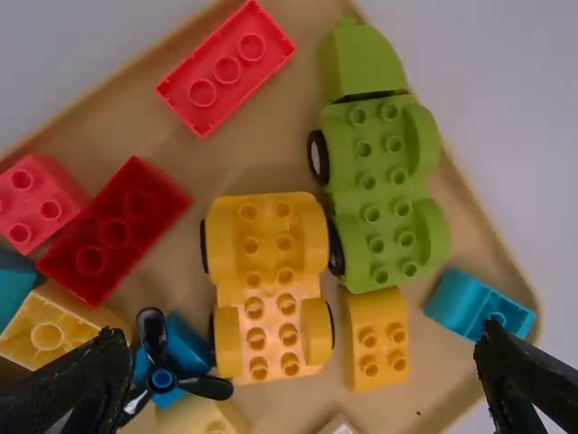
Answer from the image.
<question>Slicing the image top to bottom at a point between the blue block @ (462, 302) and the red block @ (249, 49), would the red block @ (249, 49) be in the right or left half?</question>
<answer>left</answer>
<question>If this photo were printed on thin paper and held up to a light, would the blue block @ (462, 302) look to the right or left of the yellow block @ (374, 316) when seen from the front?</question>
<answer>right</answer>
